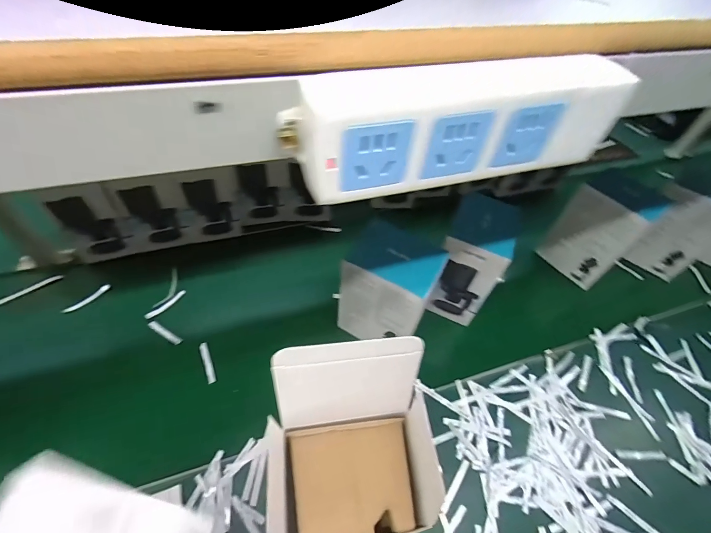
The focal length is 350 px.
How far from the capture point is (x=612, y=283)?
0.890 meters

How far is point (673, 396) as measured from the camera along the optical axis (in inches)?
27.23

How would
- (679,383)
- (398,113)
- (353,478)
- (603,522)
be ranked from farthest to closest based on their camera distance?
(679,383)
(603,522)
(353,478)
(398,113)

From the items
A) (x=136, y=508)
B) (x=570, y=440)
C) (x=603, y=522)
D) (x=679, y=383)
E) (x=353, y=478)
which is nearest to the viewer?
(x=136, y=508)

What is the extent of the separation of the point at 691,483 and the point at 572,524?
23.7 cm

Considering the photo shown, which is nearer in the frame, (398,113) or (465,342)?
(398,113)

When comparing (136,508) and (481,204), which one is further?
(481,204)

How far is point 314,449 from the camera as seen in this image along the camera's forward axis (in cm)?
40.0

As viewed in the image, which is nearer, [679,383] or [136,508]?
[136,508]

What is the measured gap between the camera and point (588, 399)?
2.263 ft

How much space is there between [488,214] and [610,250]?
1.274 ft

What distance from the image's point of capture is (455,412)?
645mm

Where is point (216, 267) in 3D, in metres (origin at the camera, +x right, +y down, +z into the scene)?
(-0.334, 0.003, 0.849)

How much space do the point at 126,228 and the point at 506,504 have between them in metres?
0.878

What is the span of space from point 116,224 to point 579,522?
990mm

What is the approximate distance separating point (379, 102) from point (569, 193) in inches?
32.31

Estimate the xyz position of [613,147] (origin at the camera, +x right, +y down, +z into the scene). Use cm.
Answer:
(92.8, -42.8, 126.9)

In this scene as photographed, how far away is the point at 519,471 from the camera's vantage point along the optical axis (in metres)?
0.598

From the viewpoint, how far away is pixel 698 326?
0.803 meters

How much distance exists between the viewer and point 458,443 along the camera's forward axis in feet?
2.019

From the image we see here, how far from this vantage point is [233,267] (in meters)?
0.858

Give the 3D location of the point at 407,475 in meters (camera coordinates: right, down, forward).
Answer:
(0.058, 0.236, 0.398)

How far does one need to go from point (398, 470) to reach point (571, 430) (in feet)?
1.403
